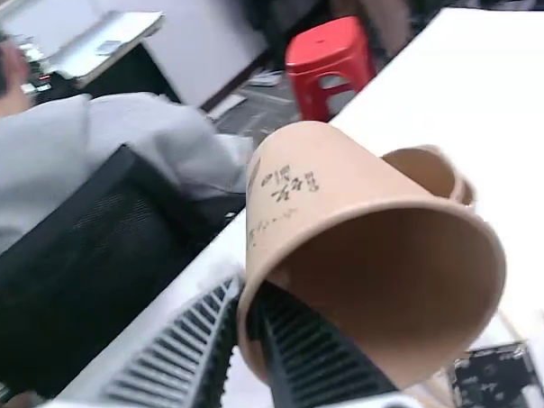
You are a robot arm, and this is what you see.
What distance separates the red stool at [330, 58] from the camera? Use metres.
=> 1.341 m
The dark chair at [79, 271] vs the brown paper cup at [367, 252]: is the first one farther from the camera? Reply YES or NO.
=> YES
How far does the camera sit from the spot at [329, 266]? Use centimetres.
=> 17.8 cm
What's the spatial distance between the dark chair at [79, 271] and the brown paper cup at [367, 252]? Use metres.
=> 0.461 m
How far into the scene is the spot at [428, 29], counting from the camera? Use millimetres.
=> 662 mm
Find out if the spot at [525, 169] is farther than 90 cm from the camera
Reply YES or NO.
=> NO
